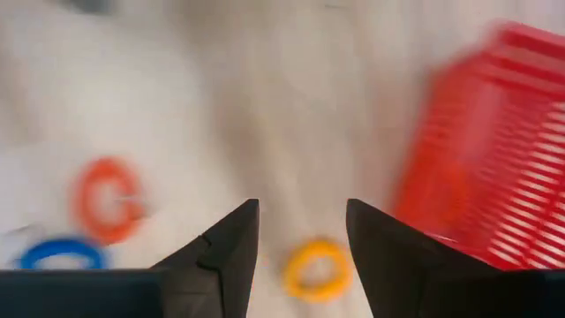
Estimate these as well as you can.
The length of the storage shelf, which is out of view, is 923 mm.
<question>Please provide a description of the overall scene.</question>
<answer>The image is a blurred view of a pale surface on which several colourful ring-shaped objects are scattered. A slotted basket stands at the right, and the dark fingers of a gripper extend into view from the bottom edge.</answer>
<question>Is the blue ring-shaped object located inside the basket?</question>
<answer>No, the blue ring-shaped object lies outside the basket, on the opposite side of the view.</answer>
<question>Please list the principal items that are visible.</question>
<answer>Basket, ring-shaped objects, gripper fingers, pale surface.</answer>
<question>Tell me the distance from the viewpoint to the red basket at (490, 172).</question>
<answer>About 8.3 inches.</answer>
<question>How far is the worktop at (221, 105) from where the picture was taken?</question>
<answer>About 7.5 inches.</answer>
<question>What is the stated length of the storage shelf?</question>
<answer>The stated length of the storage shelf is 923 mm.</answer>
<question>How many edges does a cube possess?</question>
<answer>A cube possesses twelve edges.</answer>
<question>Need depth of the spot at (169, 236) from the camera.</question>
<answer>About 8.2 inches.</answer>
